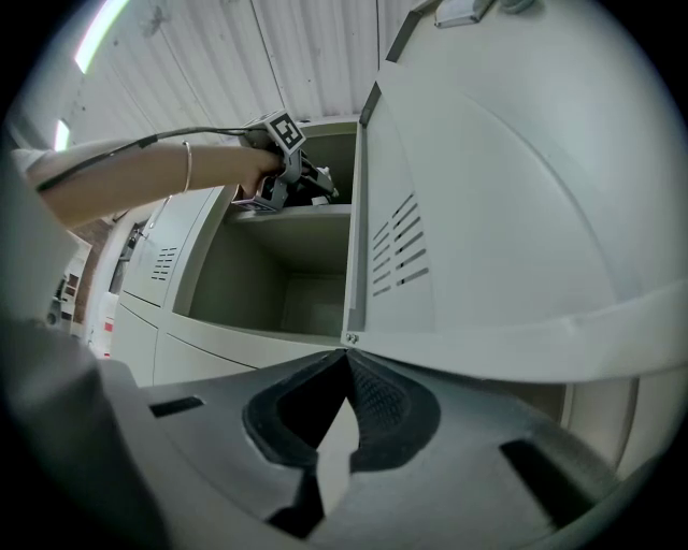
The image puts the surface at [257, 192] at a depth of 8.4 in.
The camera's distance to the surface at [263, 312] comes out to 16.3 in.
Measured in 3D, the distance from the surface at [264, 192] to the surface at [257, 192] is 0.5 in.
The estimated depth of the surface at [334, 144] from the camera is 12.9 in.
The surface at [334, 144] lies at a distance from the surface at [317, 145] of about 1.7 in.
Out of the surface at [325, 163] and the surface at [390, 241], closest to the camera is the surface at [390, 241].
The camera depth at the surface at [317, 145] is 13.1 in.
